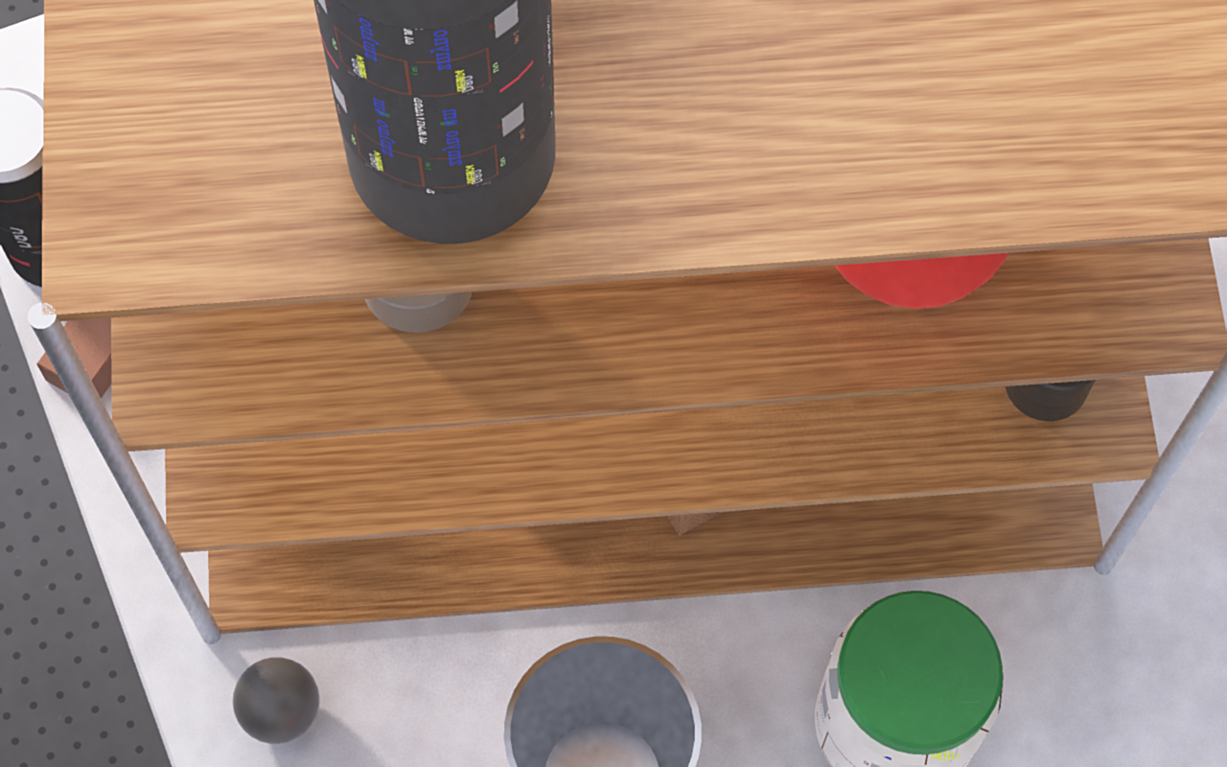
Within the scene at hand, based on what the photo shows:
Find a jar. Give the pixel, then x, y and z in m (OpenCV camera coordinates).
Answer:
(910,685), at (0.137, 0.140, 1.109)

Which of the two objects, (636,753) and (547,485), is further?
(636,753)

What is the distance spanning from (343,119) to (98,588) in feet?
4.815

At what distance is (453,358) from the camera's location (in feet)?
3.239

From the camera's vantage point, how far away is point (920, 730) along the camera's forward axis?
1.102 m

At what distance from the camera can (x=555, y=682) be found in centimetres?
114.2

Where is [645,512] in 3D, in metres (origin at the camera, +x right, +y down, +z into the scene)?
(0.015, 0.059, 1.103)

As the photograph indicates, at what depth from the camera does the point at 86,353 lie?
125.5 centimetres

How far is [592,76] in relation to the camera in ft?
2.907

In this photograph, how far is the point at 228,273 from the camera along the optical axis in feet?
2.805

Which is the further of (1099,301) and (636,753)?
(636,753)

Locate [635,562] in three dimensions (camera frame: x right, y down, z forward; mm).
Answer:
(11, 92, 1233)

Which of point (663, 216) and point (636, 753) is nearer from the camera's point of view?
point (663, 216)

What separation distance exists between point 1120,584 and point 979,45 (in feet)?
1.420

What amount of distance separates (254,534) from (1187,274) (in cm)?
43.0

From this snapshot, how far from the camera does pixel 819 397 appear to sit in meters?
0.985

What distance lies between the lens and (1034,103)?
0.883m

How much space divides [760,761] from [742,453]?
0.589 ft
